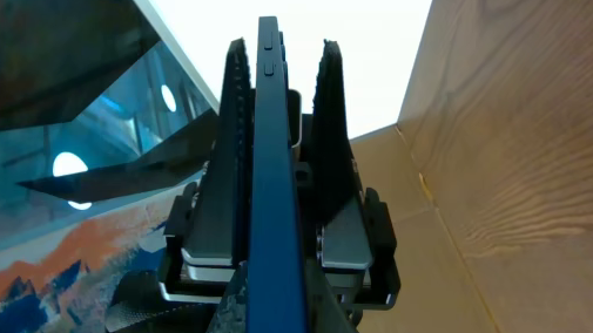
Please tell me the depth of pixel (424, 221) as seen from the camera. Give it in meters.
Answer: Around 0.904 m.
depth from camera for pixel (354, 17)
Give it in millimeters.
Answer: I'd estimate 532 mm.
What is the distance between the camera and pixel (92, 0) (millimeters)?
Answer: 1118 mm.
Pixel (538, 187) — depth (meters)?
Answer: Estimated at 0.481 m.
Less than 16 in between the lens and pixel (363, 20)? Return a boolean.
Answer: False
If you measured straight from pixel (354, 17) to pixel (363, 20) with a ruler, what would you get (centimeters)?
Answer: About 2.0 cm apart.
